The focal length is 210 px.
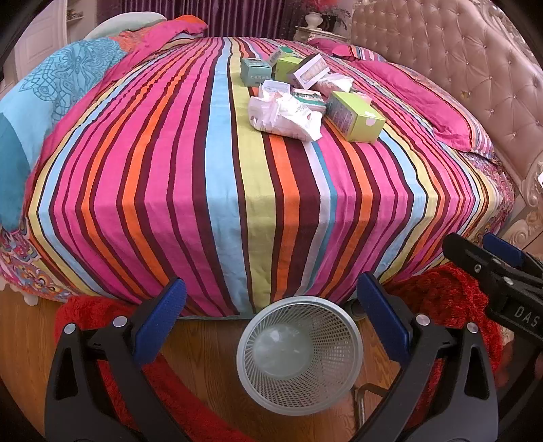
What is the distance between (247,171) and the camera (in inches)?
8.61

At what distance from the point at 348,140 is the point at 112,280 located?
415 mm

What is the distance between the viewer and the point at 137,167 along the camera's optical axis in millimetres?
203

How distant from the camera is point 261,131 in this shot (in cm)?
25.3

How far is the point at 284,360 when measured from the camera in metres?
0.455

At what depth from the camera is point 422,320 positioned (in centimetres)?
6.0

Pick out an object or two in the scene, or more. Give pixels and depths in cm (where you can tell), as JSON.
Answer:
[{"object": "crumpled white wrapper", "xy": [285, 114], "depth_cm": 22.7}, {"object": "green box", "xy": [356, 116], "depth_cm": 23.7}, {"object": "striped bed", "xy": [217, 211], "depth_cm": 20.6}, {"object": "white mesh waste basket", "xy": [300, 354]}, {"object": "teal box", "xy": [255, 70], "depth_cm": 32.4}]

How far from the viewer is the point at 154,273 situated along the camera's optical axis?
0.245m

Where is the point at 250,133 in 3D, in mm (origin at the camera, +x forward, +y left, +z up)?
(250, 26, 112)

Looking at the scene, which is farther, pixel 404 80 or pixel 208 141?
pixel 404 80

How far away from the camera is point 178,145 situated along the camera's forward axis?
225mm

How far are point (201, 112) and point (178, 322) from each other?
0.563m

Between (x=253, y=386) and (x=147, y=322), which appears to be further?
(x=253, y=386)

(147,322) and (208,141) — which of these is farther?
(208,141)

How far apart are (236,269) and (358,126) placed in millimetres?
257

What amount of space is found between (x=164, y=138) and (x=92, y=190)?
11.5 cm

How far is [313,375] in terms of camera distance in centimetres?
41.0

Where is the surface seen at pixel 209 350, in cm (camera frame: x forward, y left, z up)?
(50.1, 17.7, -37.5)
